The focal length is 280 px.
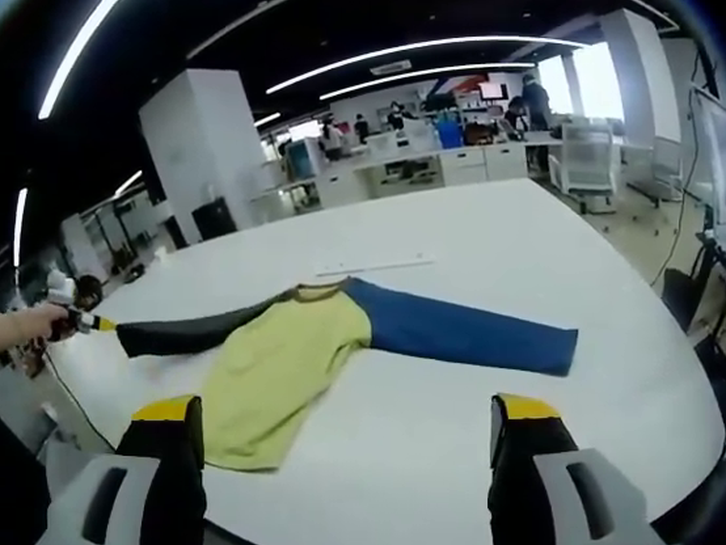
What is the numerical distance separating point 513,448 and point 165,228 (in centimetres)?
453.5

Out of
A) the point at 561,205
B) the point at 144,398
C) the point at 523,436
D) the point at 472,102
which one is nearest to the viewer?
the point at 523,436

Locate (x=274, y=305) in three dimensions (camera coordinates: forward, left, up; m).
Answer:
(0.598, 0.198, -0.075)

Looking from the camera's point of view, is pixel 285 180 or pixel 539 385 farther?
pixel 285 180

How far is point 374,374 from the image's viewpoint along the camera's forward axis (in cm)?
37.3

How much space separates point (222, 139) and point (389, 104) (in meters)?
4.51

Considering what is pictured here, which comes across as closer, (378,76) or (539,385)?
(539,385)

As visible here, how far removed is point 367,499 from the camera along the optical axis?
213 mm

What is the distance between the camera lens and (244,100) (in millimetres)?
2957

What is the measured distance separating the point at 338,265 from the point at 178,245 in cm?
367.6

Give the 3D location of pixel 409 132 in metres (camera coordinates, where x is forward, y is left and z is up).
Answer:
(2.274, -0.436, 1.265)

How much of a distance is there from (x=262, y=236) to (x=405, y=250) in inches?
28.76

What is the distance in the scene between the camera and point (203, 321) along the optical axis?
0.58m

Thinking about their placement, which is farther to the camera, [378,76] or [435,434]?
[378,76]

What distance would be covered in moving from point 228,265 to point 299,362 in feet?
2.28

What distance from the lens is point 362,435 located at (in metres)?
0.29

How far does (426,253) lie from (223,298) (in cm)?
56.3

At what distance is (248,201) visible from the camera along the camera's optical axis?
9.807ft

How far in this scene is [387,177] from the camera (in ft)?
15.49

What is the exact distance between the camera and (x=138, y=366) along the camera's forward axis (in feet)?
1.67

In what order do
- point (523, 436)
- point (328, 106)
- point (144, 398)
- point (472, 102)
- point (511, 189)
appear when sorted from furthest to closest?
point (328, 106), point (472, 102), point (511, 189), point (144, 398), point (523, 436)

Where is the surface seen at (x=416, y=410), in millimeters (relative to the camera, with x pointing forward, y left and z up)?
(302, -66, -166)

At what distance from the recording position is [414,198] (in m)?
1.05
